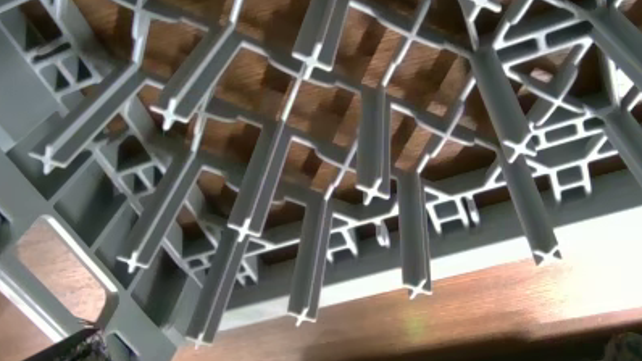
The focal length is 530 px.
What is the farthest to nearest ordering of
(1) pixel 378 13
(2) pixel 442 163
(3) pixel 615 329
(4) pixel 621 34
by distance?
(3) pixel 615 329 > (2) pixel 442 163 > (1) pixel 378 13 > (4) pixel 621 34

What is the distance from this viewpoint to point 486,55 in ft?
0.737

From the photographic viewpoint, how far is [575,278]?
32.7 centimetres

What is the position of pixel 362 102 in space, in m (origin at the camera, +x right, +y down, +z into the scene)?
(0.019, -0.036, 0.241)

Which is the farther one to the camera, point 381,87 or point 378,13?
point 381,87

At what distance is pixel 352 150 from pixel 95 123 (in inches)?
4.60

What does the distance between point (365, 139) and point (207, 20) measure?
96 millimetres

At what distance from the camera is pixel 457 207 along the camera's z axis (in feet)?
0.932

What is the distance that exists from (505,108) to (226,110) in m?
0.136

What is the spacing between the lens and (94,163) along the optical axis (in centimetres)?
29.0

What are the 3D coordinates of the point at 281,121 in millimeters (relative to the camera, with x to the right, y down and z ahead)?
(-19, -29, 261)

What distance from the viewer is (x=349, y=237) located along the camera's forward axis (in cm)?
30.4

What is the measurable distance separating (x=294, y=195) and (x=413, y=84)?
90mm

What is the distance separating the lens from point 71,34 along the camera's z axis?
249 millimetres

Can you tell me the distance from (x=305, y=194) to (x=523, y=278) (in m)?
0.154

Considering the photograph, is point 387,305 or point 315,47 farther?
point 387,305

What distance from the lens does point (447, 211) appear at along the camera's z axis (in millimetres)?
287

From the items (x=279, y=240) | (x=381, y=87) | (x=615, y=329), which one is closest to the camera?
(x=381, y=87)

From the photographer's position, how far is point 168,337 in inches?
11.97

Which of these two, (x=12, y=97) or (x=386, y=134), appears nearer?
(x=386, y=134)

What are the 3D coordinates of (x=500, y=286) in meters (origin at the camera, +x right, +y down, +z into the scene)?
(0.119, 0.069, 0.338)

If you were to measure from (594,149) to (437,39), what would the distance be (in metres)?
0.100

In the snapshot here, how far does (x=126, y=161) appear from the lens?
0.294 metres
